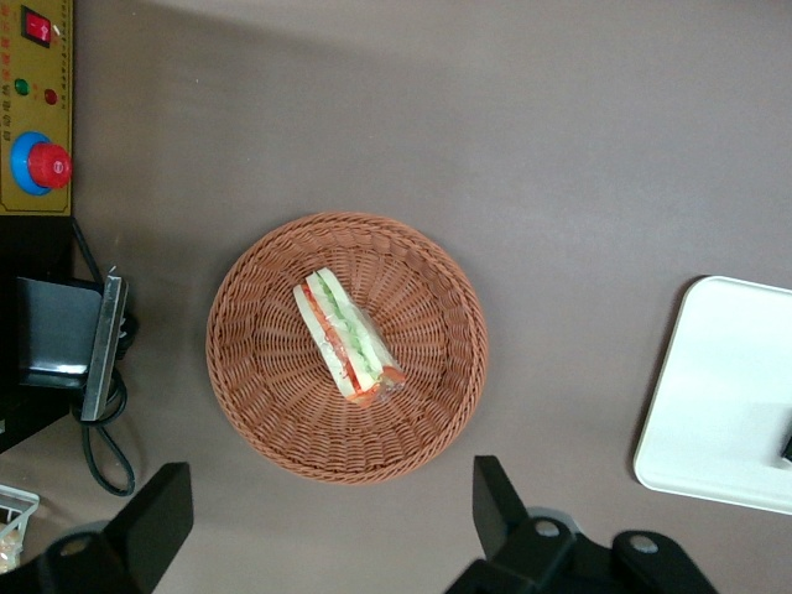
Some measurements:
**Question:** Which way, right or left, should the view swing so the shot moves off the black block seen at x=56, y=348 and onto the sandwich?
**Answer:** Right.

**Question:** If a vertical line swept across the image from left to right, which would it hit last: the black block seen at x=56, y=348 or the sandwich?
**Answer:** The sandwich.

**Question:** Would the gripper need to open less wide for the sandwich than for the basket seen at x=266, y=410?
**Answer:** Yes.

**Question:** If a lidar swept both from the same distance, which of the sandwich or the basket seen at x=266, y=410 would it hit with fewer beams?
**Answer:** The sandwich.

